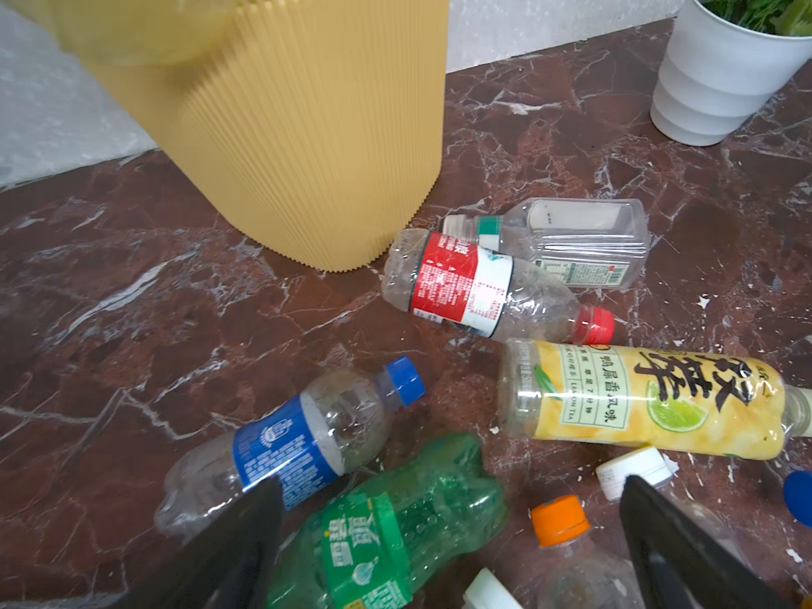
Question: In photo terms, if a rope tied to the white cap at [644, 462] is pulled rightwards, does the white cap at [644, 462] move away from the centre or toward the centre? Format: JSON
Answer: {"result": "away from the centre"}

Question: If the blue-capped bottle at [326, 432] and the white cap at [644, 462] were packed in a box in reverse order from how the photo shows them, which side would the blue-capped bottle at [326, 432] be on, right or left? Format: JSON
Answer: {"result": "right"}

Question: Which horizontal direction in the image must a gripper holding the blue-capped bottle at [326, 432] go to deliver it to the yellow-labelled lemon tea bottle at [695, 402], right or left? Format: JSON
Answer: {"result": "right"}

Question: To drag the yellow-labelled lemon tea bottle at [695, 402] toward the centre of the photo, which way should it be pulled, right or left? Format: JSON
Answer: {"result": "left"}

